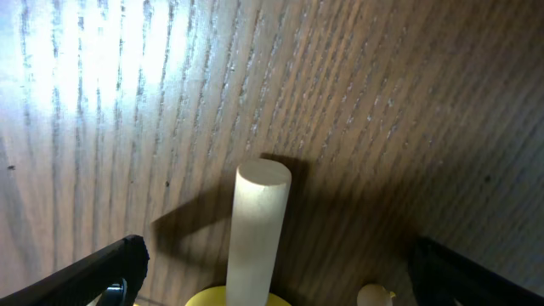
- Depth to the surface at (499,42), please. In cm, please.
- ~7.0 cm
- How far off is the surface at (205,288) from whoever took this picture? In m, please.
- ~0.108 m
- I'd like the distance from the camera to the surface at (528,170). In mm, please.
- ~82 mm
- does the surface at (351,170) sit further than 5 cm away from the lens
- yes
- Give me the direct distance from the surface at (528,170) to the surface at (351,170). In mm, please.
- ~53 mm
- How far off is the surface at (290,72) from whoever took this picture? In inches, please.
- ~3.0 in
